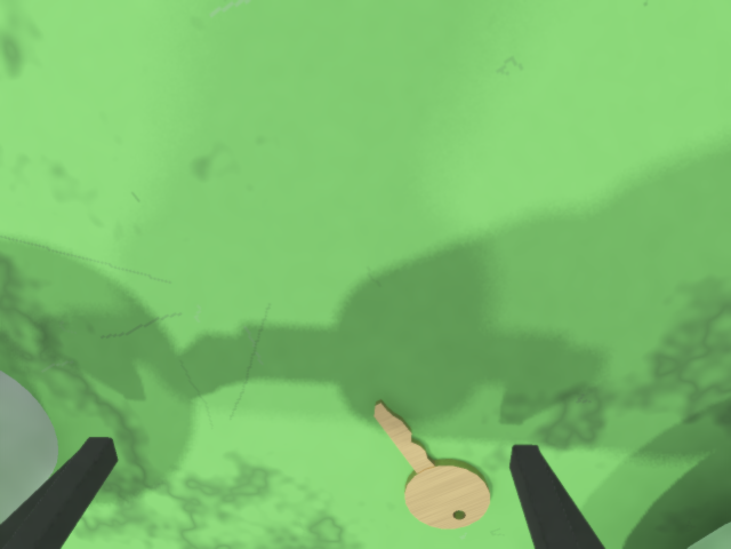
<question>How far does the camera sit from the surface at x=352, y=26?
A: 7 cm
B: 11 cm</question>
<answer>B</answer>
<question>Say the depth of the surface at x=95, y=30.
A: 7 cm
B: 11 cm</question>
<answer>B</answer>
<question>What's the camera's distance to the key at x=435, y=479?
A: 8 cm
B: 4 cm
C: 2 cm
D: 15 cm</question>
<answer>D</answer>
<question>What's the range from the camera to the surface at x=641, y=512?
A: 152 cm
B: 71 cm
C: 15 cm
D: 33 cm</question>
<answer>C</answer>
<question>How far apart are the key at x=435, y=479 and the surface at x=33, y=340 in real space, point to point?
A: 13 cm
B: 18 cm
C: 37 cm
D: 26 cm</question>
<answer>A</answer>
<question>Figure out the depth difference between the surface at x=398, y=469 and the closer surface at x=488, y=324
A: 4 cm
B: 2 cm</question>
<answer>B</answer>
